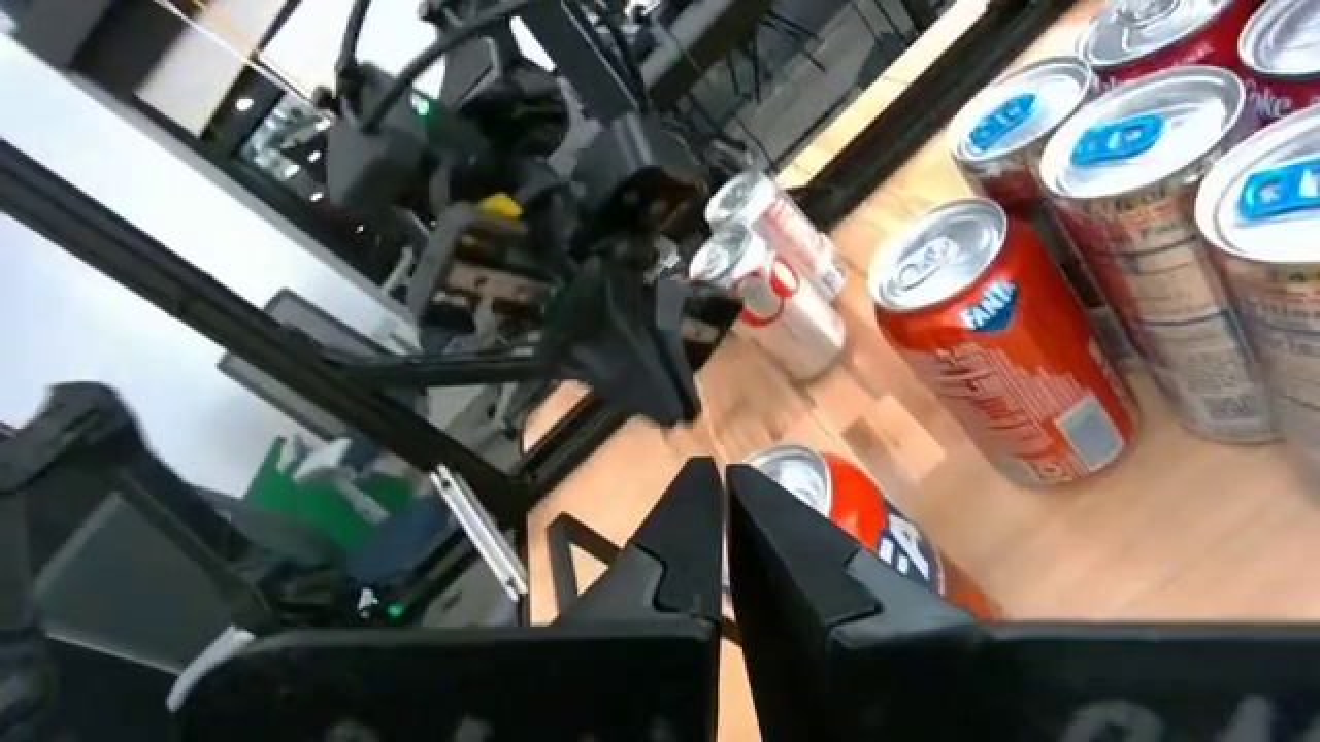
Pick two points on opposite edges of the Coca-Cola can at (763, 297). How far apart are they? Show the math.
Real size ≈ 13.1 cm
Edges: (707, 241), (829, 363)
Size in the image = √((829 - 707)² + (363 - 241)²) = 173 px
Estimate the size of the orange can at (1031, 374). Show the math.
Real size ≈ 12.5 cm
Edges: (914, 225), (1104, 466)
Size in the image = √((1104 - 914)² + (466 - 225)²) = 307 px
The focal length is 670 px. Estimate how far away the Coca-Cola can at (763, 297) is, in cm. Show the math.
Distance from the camera = focal length × real size / size in the image = 670 × 13.1 / 173 = 50.7 cm
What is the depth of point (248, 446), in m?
3.099
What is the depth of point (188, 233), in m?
3.061
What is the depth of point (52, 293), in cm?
269.5
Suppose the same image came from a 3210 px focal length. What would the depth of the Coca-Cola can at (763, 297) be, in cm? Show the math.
Distance from the camera = focal length × real size / size in the image = 3210 × 13.1 / 173 = 243.1 cm
